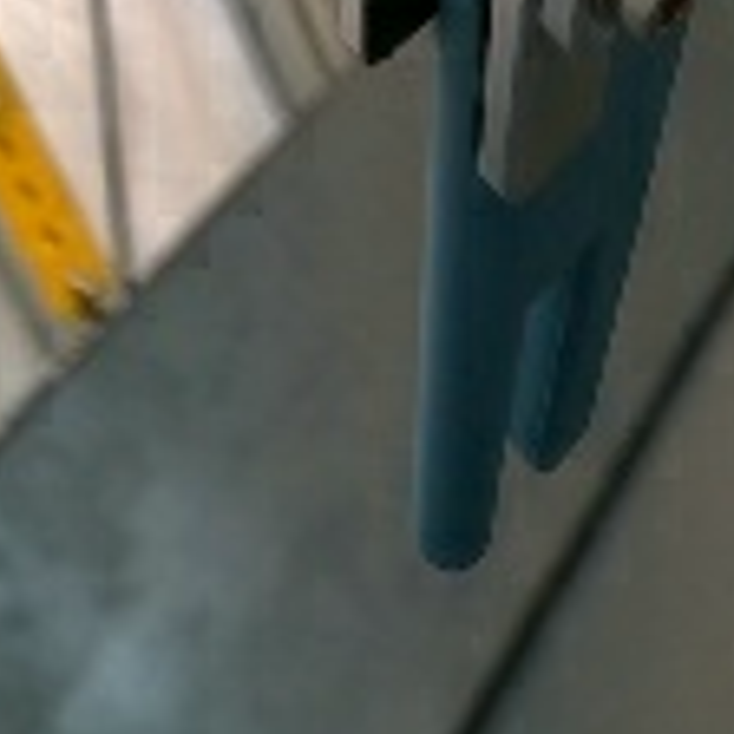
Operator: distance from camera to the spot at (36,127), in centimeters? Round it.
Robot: It's roughly 49 centimeters from the lens.
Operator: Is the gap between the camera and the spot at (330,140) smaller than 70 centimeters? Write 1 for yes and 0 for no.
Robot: 1
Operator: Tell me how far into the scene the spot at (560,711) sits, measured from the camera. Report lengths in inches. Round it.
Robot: I'd say 15 inches.
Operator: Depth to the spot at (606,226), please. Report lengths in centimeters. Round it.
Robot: Depth: 20 centimeters.
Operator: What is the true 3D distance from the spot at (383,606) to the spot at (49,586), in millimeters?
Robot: It comes to 131 millimeters.
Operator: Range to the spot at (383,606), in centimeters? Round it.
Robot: It's 42 centimeters away.
